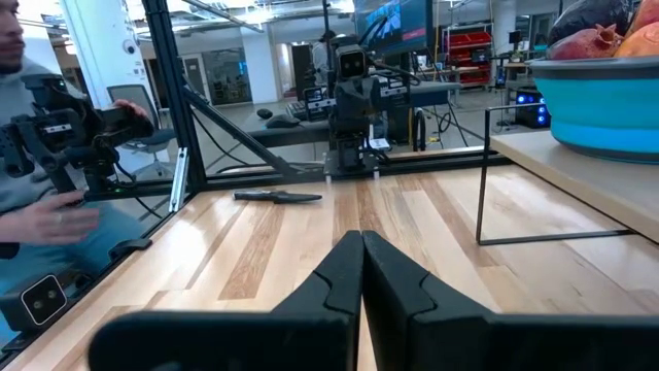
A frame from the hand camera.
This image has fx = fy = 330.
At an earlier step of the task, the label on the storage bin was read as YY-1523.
Q: Which would the camera see as farther away: pixel <333, 301> or the shelf leg at <482, 176>?
A: The shelf leg at <482, 176> sits farther back.
Q: Please compute the straight-line distance between pixel <210, 57> and pixel <489, 211>. Round it.
A: That's roughly 4.14 m.
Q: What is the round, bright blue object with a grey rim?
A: A bowl-like container
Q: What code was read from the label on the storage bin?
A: YY-1523
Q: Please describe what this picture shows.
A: A wooden tabletop in a workshop-like indoor space is seen past dark gripper fingers, with robotic equipment, a knife-like object, a blue container of produce on a raised surface, and a person seated at the left.
Q: how far pixel <170, 216> from the shelf leg at <482, 176>
Round it.
A: It's about 0.56 m.
Q: Which has the lower depth value, pixel <489, 211> or pixel <216, 93>?
A: It's pixel <489, 211>.
